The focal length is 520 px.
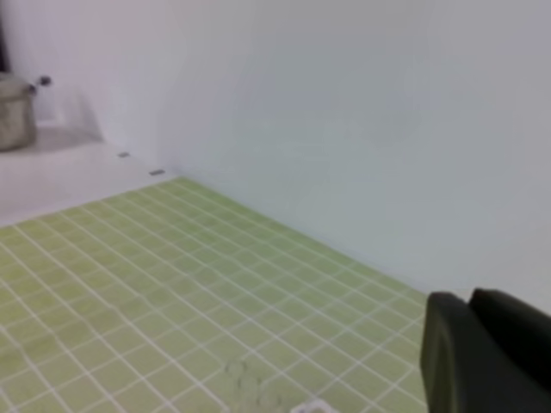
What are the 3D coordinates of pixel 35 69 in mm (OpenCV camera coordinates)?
(-683, -449, 1564)

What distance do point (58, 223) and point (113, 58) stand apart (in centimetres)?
49.3

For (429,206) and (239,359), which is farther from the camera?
(429,206)

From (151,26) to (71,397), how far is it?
0.784 m

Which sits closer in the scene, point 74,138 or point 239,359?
point 239,359

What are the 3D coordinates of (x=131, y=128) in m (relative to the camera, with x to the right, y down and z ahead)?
(-0.321, -0.219, 1.250)

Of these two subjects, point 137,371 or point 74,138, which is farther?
point 74,138

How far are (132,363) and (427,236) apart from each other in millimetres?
425

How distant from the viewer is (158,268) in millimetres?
783

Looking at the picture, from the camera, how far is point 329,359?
0.614m

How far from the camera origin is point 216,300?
28.06 inches

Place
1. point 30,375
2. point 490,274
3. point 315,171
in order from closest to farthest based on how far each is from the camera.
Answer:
point 30,375, point 490,274, point 315,171

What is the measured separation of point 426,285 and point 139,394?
0.428 metres

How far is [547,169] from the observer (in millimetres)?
590

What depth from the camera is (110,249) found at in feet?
2.721

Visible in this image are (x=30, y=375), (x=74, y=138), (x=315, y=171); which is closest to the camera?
(x=30, y=375)

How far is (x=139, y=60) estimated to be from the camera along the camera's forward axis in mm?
1141

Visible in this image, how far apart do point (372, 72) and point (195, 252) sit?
0.378 m

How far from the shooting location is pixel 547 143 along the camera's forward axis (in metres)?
0.581

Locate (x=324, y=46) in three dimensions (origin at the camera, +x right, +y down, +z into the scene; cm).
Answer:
(8.4, -25.5, 76.7)

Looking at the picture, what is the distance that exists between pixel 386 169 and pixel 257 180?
28.5cm

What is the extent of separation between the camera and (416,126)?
0.695m

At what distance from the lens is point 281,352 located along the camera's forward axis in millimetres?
622
